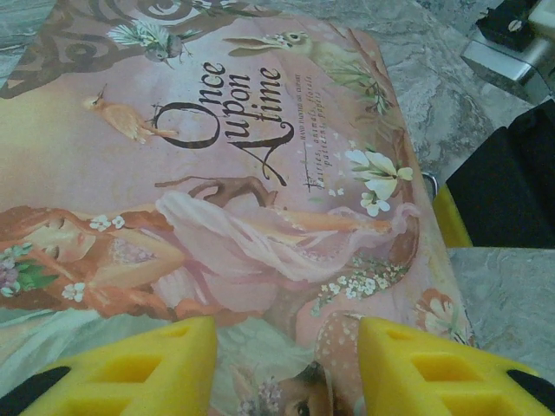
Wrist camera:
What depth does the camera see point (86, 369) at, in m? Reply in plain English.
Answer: From where the picture was taken, point (86, 369) is about 0.064 metres away.
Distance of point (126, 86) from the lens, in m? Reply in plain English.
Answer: Along the camera's viewing axis, point (126, 86) is 0.143 metres out.
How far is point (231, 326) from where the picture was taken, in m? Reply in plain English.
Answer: The depth at point (231, 326) is 0.102 metres.
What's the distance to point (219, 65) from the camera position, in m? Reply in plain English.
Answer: Looking through the camera, point (219, 65) is about 0.166 metres away.
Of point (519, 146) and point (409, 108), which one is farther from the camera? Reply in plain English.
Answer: Of the pair point (409, 108) and point (519, 146), the one farther out is point (409, 108).
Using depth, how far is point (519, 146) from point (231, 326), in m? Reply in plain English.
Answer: distance from point (519, 146) to point (231, 326) is roughly 0.152 metres
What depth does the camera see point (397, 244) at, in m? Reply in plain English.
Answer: The distance from the camera to point (397, 244) is 0.134 metres.
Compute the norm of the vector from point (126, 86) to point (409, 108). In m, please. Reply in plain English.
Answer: Measured in 3D, the distance from point (126, 86) to point (409, 108) is 0.281 metres.
